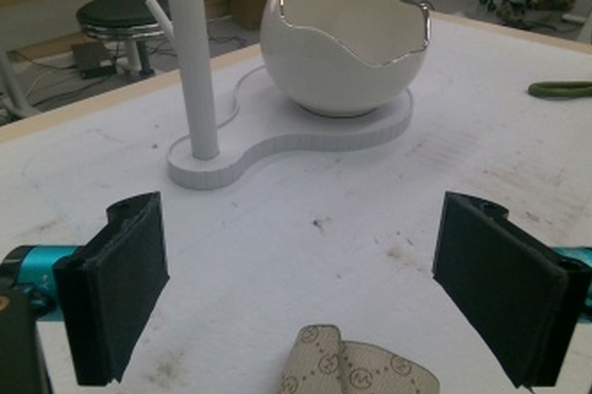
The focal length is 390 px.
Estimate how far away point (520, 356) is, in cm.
7.5
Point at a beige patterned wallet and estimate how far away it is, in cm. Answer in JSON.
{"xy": [356, 380], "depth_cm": 14.6}
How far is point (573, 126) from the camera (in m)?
0.35
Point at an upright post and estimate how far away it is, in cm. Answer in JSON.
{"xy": [193, 83], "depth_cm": 24.7}
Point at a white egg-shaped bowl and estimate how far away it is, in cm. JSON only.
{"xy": [343, 53], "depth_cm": 26.4}
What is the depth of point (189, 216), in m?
0.25
